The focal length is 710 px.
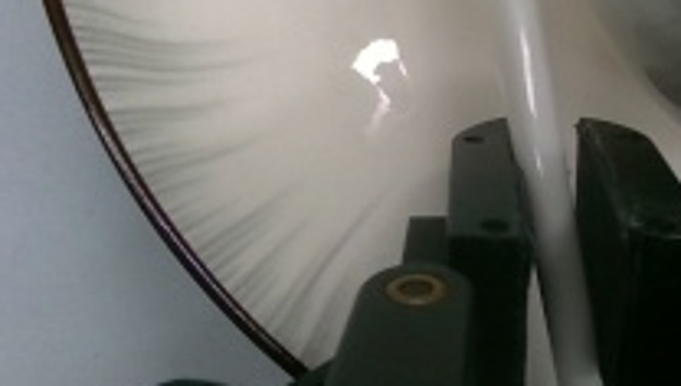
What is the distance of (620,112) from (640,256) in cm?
5.6

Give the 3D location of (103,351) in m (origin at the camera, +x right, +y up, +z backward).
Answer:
(-0.033, -0.023, -0.111)

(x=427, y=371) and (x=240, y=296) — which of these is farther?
(x=240, y=296)

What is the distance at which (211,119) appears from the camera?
10.1 cm

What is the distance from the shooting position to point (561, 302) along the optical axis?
0.279 feet

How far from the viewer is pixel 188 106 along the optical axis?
99 mm

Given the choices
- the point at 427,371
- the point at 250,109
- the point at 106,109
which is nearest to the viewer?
the point at 427,371

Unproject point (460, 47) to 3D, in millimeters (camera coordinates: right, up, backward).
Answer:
(20, 25, -118)

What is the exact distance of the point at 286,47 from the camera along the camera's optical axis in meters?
0.112

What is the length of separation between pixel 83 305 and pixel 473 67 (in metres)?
0.070

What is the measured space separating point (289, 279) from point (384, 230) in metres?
0.018

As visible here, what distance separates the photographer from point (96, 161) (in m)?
0.115

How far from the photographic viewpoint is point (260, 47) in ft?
0.360

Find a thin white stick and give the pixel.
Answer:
(518, 24)

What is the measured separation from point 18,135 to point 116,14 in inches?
1.18

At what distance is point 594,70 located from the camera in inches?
4.67

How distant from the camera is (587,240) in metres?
0.085

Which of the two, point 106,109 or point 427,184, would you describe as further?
point 427,184
